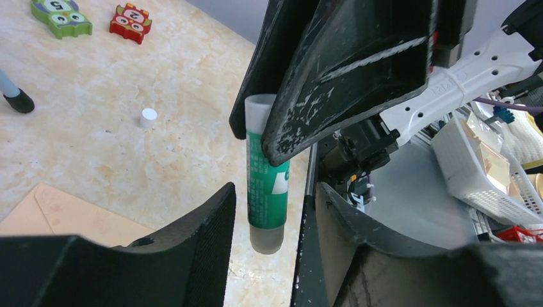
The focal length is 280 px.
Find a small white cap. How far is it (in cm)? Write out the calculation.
Position in the image: (150, 115)
Edges: (146, 128), (150, 108)
Apparent size = sqrt((150 - 146)^2 + (128 - 108)^2) = 20 px
Physical size ≈ 2.8 cm
Depth = focal length * physical size / apparent size = 280 * 2.8 / 20 = 39.2 cm
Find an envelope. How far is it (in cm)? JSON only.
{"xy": [51, 212], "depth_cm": 27.7}
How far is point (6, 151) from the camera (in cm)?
28.7
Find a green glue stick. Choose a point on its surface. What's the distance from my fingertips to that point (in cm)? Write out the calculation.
Where the fingertips would meet: pixel (275, 189), depth ≈ 14.9 cm
Green glue stick: pixel (266, 177), depth ≈ 11.9 cm
Forward = object depth - fingertip depth = 11.9 - 14.9 = -3.0 cm
Right of the fingertips ≈ -0.4 cm
Down from the fingertips ≈ -0.9 cm
Distance = sqrt(forward^2 + right^2 + down^2) = sqrt((-3.0)^2 + (-0.4)^2 + (-0.9)^2) = 3.2 cm
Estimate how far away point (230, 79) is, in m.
0.529
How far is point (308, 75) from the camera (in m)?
0.102
